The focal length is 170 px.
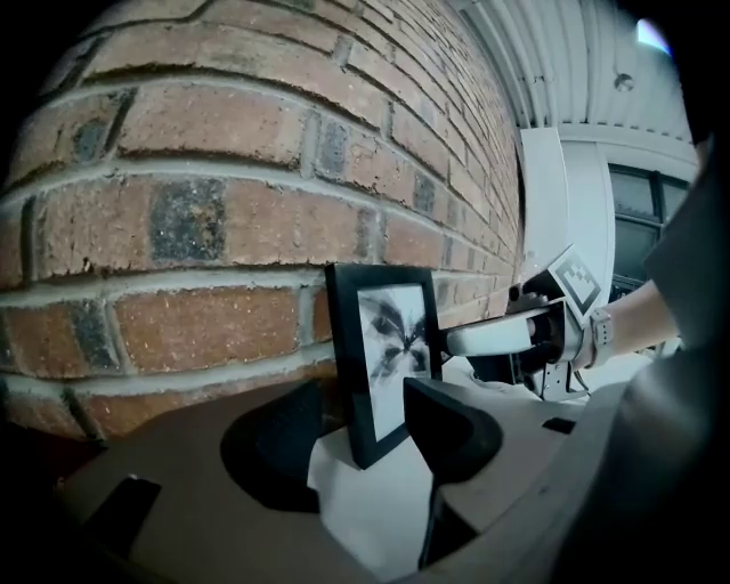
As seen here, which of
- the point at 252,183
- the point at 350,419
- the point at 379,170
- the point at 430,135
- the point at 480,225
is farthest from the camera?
the point at 480,225

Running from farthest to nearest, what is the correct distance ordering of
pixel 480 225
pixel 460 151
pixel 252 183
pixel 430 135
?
pixel 480 225
pixel 460 151
pixel 430 135
pixel 252 183

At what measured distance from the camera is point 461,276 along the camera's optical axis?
0.276 metres

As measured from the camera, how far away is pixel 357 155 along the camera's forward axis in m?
0.111

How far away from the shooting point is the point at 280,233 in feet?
0.302

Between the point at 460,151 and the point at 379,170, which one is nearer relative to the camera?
the point at 379,170

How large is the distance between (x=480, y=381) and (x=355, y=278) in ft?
0.784

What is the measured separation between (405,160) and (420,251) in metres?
0.095

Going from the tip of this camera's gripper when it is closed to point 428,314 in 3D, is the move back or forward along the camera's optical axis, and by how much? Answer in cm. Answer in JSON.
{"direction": "forward", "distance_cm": 5.5}

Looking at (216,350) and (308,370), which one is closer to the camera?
(216,350)

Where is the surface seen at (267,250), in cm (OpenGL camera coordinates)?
(-5.5, 2.2, -9.0)

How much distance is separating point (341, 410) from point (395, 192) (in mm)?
209

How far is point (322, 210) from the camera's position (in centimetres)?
10.5

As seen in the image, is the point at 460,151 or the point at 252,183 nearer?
the point at 252,183

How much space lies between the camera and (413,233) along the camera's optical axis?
16.9 cm

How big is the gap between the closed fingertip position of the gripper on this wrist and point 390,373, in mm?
27

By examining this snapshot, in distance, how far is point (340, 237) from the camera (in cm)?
11.8

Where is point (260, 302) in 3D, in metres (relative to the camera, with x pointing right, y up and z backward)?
(-0.061, -0.008, -0.093)

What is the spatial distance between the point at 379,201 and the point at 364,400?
15.4cm

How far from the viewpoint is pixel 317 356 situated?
125mm

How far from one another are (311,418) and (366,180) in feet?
0.542

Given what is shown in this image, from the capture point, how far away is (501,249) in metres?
0.510

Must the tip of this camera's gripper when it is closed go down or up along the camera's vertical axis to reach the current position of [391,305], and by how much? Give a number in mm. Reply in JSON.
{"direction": "up", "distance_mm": 41}

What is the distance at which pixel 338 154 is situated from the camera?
0.334ft

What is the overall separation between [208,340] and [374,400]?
0.118 meters

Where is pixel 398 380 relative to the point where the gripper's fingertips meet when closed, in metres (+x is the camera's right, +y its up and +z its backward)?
(0.021, -0.024, -0.024)

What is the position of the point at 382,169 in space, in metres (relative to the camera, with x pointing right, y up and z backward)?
(0.015, 0.102, -0.128)
